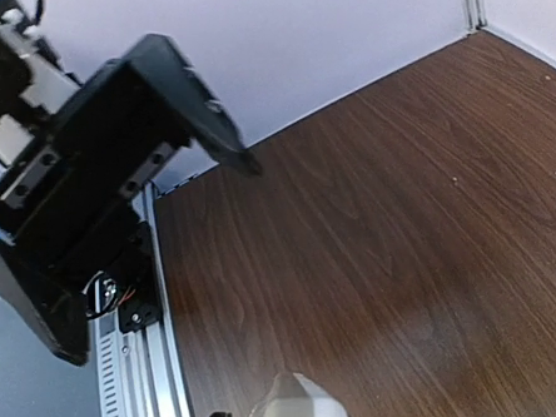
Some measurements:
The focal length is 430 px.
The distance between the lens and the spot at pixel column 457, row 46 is 70.0 cm.
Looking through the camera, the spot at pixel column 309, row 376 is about 42.2 cm away.
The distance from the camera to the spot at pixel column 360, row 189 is 56.7 cm.
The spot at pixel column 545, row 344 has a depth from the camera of 34.5 cm.
